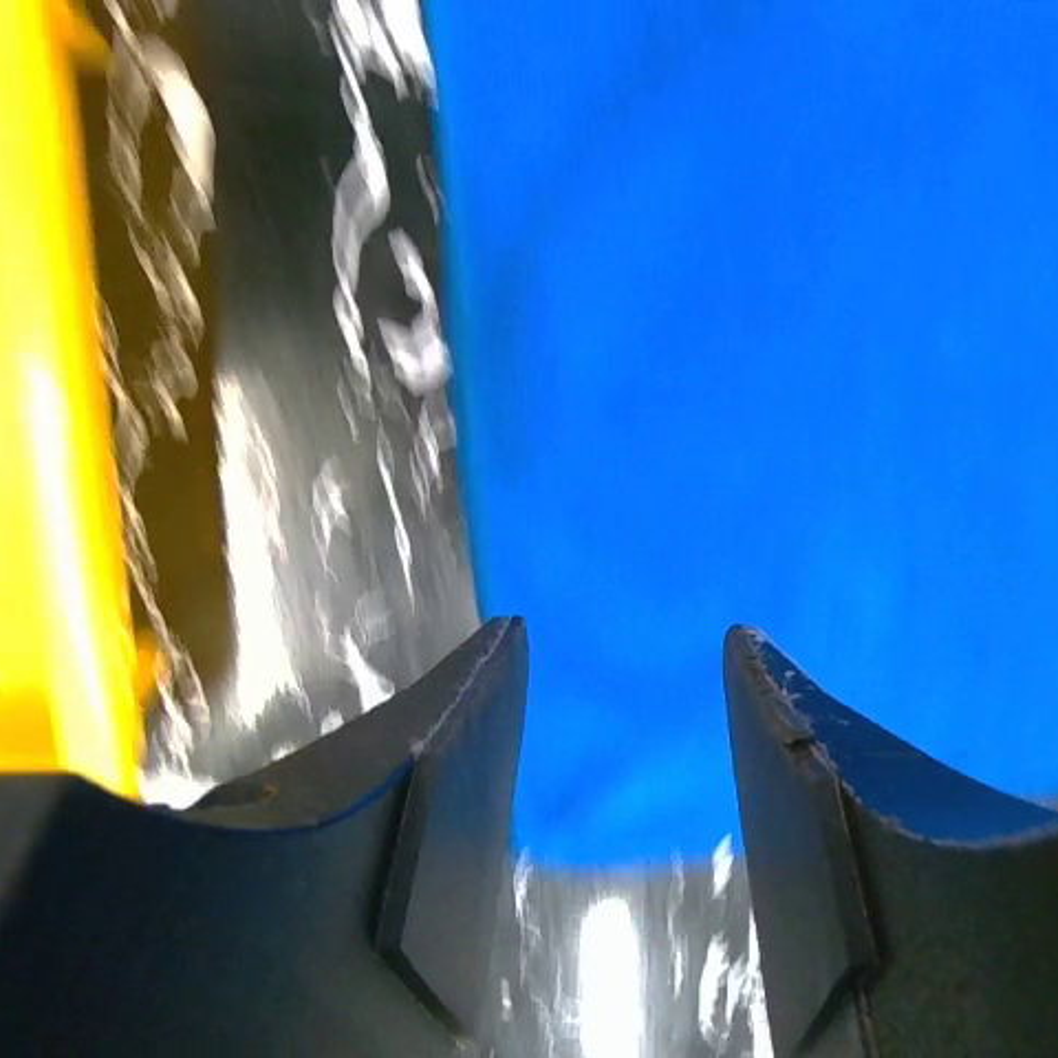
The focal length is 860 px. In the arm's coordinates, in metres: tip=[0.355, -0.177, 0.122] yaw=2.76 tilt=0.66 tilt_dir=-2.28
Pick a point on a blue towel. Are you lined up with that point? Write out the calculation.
Blue towel: at (884, 325)
Where the gripper would land if lowered vertically: (539, 512)
Error right in the picture: about 0.106 m
Error up in the picture: about 0.055 m
Picture right, in the arm's axes = (cos(yaw), sin(yaw)) = (cos(2.76), sin(2.76)) = (-0.928, 0.372)
Picture up, in the arm's axes = (-sin(yaw), cos(yaw)) = (-0.372, -0.928)
Move = error right * picture right + error up * picture up = 0.106 * (-0.928, 0.372) + 0.055 * (-0.372, -0.928) = (-0.119, -0.012) m
New position = tip + move = (0.355, -0.177) + (-0.119, -0.012) = (0.236, -0.189) m
Length of the move = sqrt((-0.119)^2 + (-0.012)^2) = 0.120 m
Lined up (within 0.02 m)? 0.120 >= 0.02, so no
